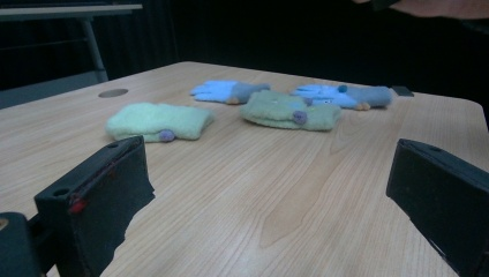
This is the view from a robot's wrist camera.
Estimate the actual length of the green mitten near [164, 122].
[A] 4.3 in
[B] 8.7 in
A
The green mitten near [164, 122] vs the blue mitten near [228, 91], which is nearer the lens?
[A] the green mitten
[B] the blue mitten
A
